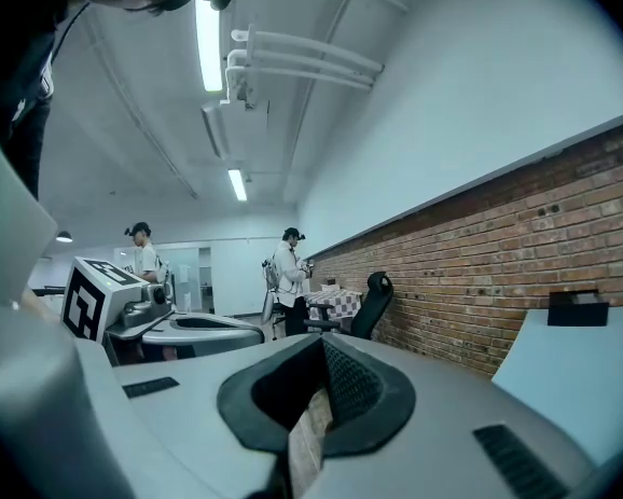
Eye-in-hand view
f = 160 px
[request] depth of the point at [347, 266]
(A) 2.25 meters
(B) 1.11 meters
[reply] A
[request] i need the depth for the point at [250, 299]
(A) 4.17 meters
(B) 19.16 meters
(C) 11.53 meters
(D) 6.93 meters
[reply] A
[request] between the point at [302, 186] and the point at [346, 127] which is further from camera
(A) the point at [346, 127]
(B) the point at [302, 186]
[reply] B
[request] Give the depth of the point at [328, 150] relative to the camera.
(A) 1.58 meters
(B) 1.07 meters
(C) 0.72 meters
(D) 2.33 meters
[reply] D
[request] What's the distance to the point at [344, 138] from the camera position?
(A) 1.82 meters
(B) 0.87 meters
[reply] A
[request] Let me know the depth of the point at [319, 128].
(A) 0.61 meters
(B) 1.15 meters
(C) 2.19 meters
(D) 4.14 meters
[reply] C
